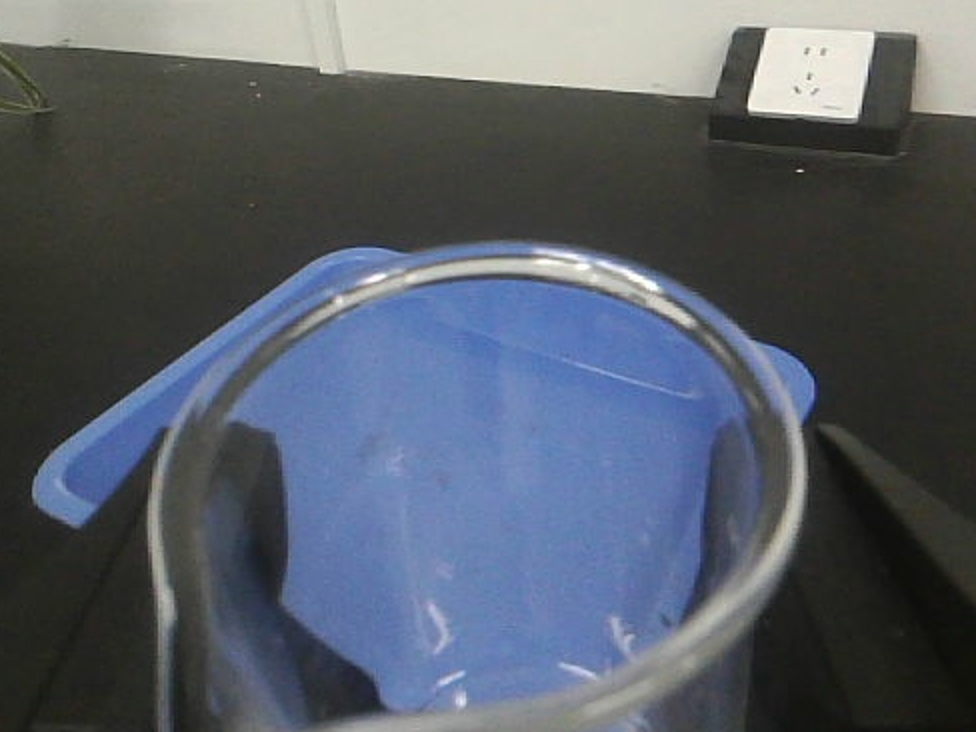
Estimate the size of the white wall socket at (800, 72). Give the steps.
Real size ≈ 8.5 cm
Edge pixels: (757, 69), (867, 77)
Apparent size = √((867 − 757)² + (77 − 69)²) = 110 px
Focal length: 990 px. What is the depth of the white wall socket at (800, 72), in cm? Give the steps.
Distance = focal length × real size / apparent size = 990 × 8.5 / 110 = 76.5 cm
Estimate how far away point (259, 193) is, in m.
0.83
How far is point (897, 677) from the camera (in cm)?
8.0
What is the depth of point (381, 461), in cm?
11.7
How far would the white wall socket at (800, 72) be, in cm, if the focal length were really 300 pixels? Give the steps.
Distance = focal length × real size / apparent size = 300 × 8.5 / 110 = 23.2 cm
